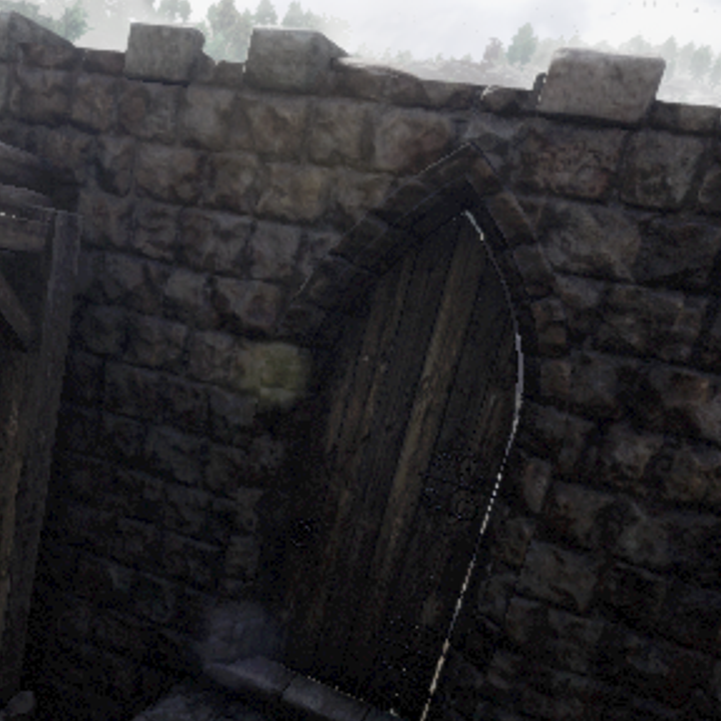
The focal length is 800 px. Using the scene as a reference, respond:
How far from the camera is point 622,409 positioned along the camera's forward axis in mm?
5198

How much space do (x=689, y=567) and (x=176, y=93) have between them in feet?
15.4

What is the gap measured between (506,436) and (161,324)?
2710 mm

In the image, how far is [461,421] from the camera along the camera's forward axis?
5.82 metres

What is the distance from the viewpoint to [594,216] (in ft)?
17.1

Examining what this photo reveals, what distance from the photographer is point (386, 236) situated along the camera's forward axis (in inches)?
223

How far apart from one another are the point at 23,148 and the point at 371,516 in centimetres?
400

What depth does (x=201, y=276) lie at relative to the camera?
6.04 metres

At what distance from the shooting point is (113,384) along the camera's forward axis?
6.32 m

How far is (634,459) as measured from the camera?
518cm

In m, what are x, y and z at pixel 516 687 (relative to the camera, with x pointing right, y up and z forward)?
(1.07, -2.25, 5.40)

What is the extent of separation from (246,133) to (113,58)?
4.08ft

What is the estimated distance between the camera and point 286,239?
19.1 ft

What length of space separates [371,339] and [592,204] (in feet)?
5.54

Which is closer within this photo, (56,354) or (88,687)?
(56,354)

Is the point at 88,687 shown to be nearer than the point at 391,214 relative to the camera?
No

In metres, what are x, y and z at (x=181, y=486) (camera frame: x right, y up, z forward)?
(-1.44, -1.01, 6.19)

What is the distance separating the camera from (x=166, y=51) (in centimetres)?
593

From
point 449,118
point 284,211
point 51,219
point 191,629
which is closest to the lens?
point 51,219

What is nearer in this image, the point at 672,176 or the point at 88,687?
the point at 672,176

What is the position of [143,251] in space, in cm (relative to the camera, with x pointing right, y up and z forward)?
(-168, 81, 617)

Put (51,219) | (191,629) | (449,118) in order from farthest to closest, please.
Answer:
(191,629) → (449,118) → (51,219)

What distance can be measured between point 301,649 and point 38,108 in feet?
15.7
